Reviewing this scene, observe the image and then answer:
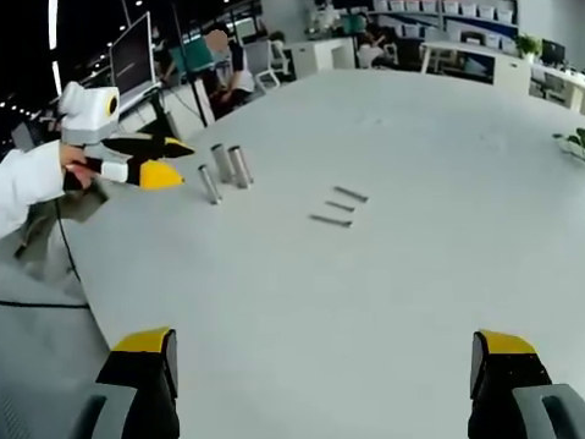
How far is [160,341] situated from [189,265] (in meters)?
0.24

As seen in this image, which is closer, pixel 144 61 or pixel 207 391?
pixel 207 391

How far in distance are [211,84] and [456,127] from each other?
7.801ft

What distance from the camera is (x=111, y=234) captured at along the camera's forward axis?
39.6 centimetres

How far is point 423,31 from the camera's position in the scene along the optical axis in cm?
347.6

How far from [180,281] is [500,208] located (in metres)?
0.40

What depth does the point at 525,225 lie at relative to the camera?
21.9 centimetres

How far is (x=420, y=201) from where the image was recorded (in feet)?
0.96

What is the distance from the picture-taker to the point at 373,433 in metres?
0.13

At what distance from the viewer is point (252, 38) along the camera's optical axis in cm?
448.5

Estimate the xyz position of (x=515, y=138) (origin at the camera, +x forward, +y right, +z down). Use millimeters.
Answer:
(363, 448, -167)

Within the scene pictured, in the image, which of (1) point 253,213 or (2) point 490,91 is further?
(2) point 490,91

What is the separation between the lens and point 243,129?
0.61m

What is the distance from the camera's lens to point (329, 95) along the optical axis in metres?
0.69

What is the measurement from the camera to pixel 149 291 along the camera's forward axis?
276 mm

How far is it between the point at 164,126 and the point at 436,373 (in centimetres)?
104.1

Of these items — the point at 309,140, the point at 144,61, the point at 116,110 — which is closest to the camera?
the point at 116,110

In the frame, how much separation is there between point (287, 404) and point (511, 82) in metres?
2.97

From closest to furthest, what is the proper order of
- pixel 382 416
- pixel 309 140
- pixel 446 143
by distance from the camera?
pixel 382 416
pixel 446 143
pixel 309 140

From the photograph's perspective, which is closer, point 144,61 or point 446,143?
point 446,143

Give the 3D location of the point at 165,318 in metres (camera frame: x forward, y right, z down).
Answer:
(0.242, -0.138, 0.105)

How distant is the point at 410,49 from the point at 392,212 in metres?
4.89

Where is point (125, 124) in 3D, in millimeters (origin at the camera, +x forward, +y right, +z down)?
(1616, -1310, -731)
